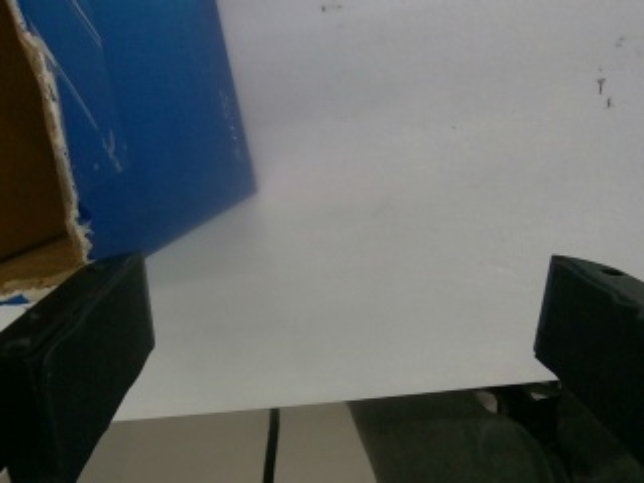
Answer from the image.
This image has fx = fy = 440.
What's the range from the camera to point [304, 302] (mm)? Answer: 258 mm
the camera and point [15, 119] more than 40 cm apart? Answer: No
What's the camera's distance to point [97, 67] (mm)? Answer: 92 mm
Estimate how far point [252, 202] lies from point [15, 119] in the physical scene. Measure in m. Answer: 0.118 m
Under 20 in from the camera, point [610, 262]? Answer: Yes
